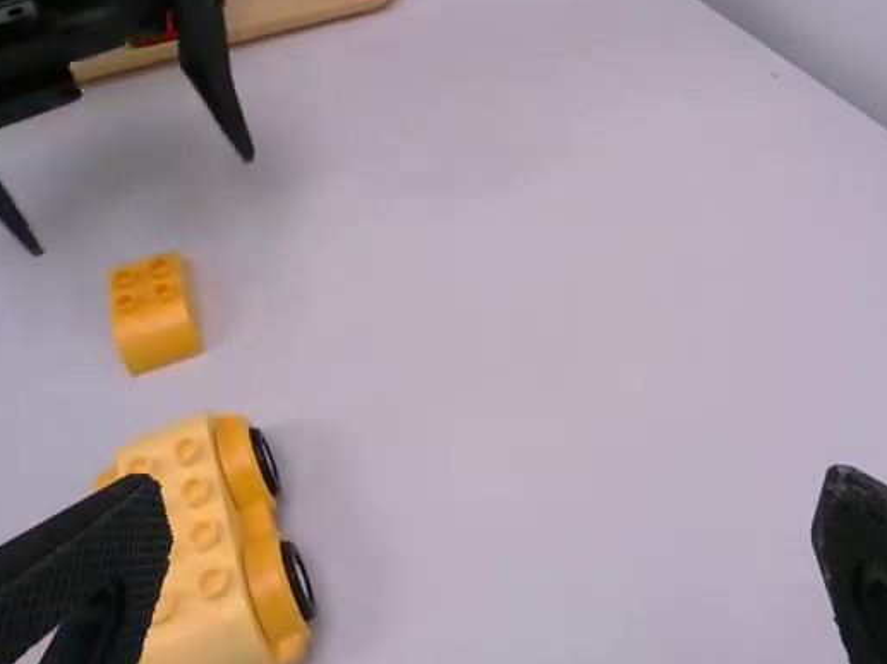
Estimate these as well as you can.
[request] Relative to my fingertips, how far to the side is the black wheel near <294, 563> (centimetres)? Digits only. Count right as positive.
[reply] -6.4
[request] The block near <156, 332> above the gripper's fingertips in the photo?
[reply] yep
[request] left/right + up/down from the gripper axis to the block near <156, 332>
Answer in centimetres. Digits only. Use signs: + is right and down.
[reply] (-14.5, 8.3)
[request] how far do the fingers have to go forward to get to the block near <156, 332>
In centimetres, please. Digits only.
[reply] 18.0
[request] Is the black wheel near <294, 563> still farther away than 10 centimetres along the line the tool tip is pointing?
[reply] nope
